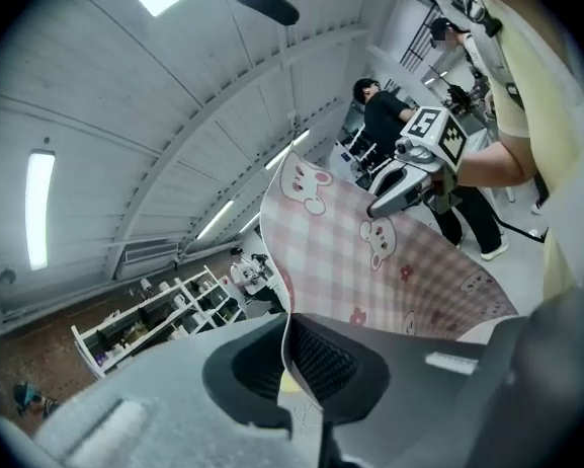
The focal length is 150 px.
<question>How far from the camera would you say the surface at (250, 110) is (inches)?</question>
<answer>Around 71.9 in</answer>
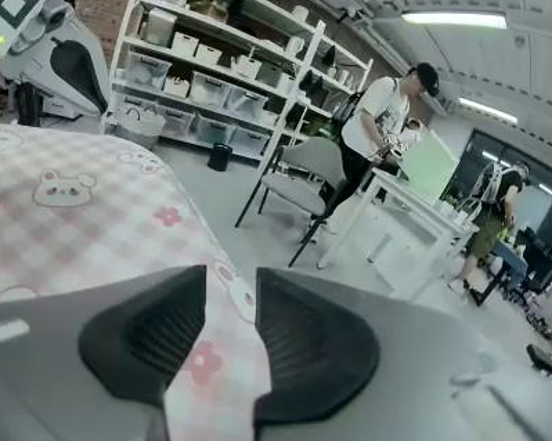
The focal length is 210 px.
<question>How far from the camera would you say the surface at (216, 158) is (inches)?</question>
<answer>Around 82.0 in</answer>
